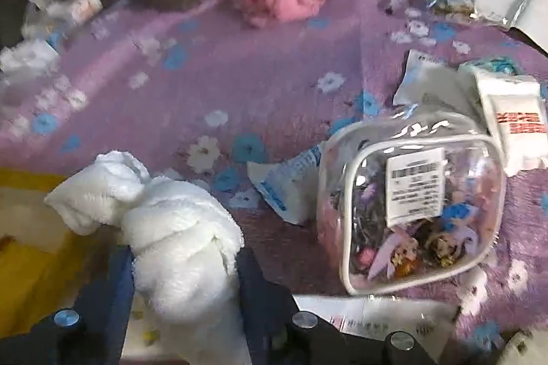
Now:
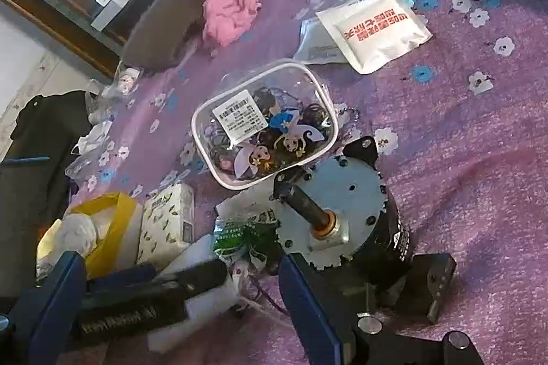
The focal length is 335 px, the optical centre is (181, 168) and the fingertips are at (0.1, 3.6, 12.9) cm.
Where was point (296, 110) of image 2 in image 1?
[474, 207]
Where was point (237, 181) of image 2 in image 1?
[367, 281]
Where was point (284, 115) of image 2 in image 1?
[461, 209]
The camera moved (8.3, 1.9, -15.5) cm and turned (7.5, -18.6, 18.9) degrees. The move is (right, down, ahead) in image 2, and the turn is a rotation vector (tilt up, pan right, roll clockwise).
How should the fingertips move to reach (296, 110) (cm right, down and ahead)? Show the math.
Same point in image 1: (474, 207)
Lens distortion: too large to triangulate
Estimated depth ≈ 21.3 cm
Right of the camera ≈ 7.7 cm
Down from the camera ≈ -3.9 cm
From the fingertips = (right, down, depth) - fingertips = (7.7, -3.9, 21.3) - (0.1, 3.6, 12.9) = (7.6, -7.5, 8.4) cm
Between the fingers? no
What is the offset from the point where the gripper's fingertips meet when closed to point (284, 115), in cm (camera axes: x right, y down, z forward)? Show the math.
Same point in image 1: (461, 209)
Lens distortion: too large to triangulate
Estimated depth ≈ 21.7 cm
Right of the camera ≈ 7.0 cm
Down from the camera ≈ -3.5 cm
From the fingertips = (right, down, depth) - fingertips = (7.0, -3.5, 21.7) - (0.1, 3.6, 12.9) = (6.9, -7.1, 8.8) cm
Between the fingers? no
